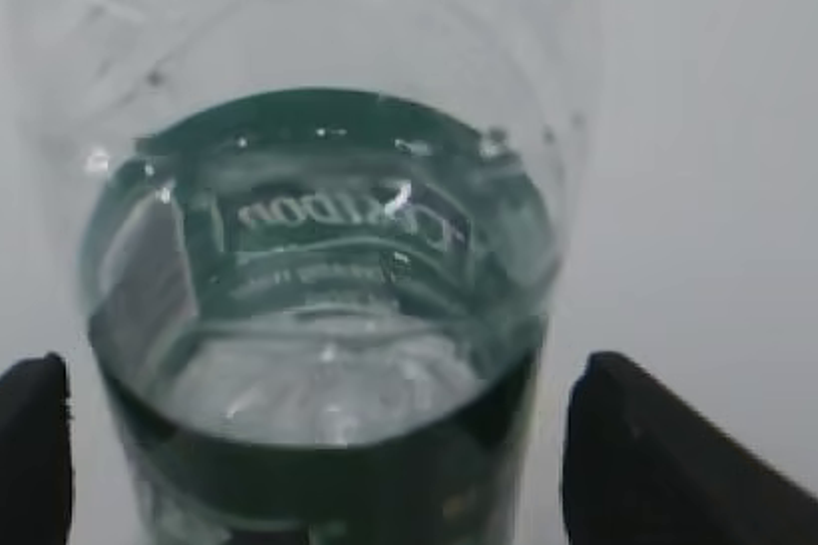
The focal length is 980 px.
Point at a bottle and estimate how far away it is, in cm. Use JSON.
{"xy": [304, 44], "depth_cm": 28.4}
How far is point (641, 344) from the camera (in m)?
0.20
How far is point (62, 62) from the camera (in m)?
0.27
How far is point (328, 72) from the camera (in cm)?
27.4
